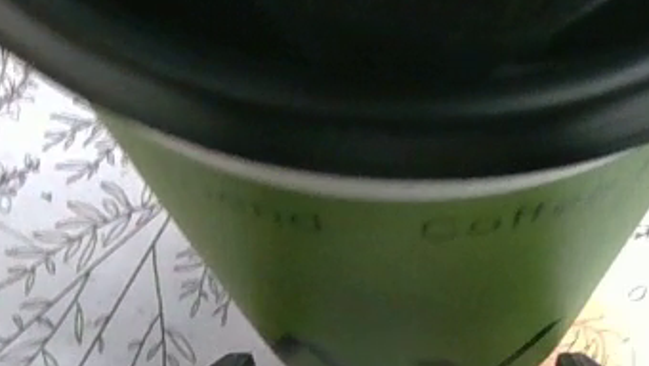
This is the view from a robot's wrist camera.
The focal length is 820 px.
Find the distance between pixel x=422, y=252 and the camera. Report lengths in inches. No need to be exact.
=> 3 inches.
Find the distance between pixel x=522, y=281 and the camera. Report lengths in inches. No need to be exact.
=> 3 inches.
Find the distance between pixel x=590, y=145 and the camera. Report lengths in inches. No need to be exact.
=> 2 inches.
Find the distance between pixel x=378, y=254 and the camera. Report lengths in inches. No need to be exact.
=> 3 inches.
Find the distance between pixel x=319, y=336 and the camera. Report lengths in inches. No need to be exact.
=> 4 inches.
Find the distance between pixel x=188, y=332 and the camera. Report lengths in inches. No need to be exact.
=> 7 inches.
